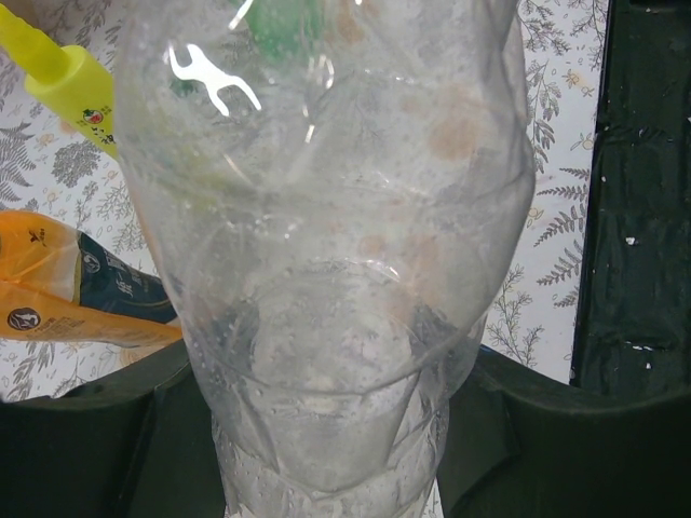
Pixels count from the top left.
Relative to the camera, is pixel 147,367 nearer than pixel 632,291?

yes

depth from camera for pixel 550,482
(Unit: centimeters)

6.0

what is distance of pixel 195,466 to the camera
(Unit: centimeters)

9.5

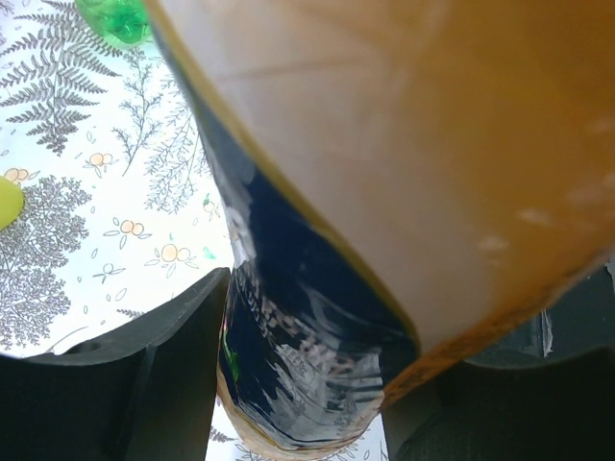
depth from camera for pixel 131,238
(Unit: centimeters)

26.3

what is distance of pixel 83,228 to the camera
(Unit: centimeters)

26.3

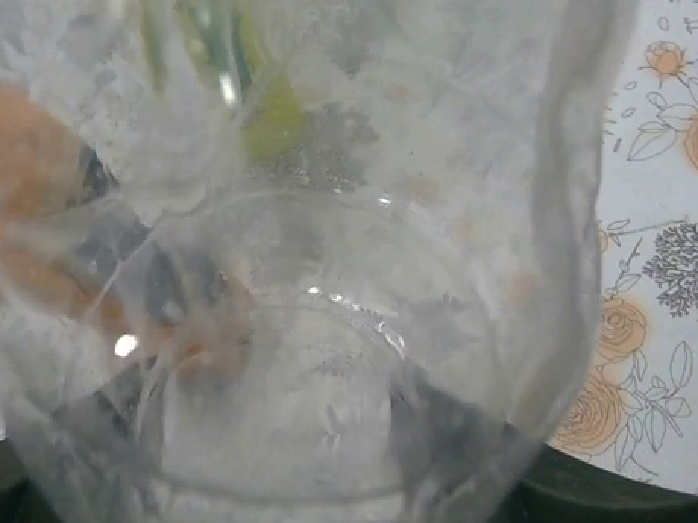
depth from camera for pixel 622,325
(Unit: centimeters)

28.0

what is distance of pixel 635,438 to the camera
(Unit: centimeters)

26.3

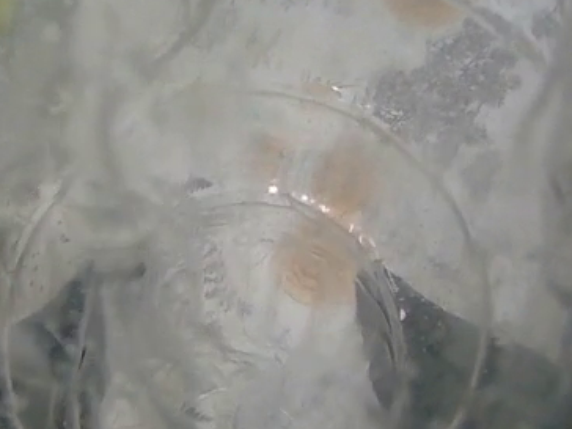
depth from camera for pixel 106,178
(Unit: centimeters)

29.0

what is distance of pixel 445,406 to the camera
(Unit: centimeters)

9.0

